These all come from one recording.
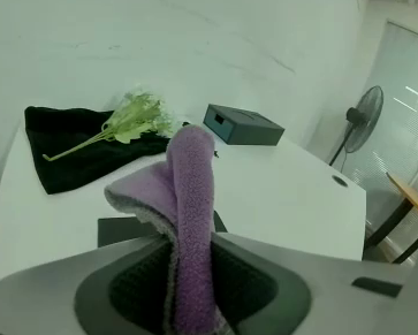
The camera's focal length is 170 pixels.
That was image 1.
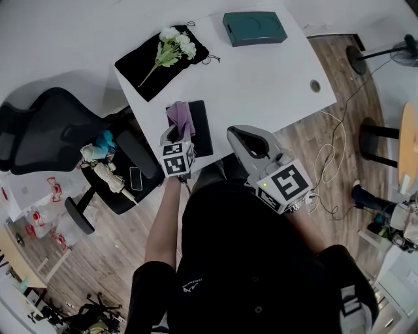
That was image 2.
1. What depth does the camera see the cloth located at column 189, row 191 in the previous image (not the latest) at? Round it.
0.10 metres
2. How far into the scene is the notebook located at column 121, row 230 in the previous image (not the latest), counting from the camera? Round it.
0.17 metres
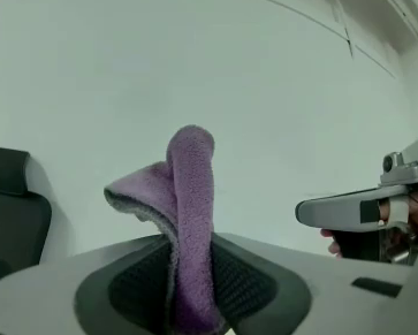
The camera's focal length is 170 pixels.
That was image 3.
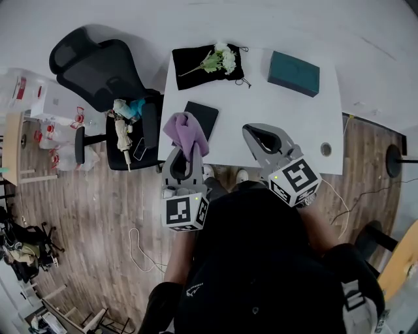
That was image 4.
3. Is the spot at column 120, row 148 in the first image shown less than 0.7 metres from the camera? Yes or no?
yes
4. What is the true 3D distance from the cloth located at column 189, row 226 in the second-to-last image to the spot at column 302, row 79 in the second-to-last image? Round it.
1.00 metres
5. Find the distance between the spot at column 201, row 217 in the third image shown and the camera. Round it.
0.10 metres
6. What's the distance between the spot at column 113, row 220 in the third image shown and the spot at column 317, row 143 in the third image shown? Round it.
0.99 metres
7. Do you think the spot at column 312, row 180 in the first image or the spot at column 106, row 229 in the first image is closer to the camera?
the spot at column 106, row 229 in the first image
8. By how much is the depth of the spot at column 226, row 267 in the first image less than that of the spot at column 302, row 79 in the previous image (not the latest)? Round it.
0.72 metres
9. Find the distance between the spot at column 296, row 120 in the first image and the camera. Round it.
1.31 metres
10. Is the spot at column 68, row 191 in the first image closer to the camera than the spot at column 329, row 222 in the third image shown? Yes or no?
no
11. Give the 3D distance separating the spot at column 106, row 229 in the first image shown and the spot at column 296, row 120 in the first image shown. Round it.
1.47 metres
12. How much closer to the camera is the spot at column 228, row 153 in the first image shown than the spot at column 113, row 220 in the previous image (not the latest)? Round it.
0.14 metres
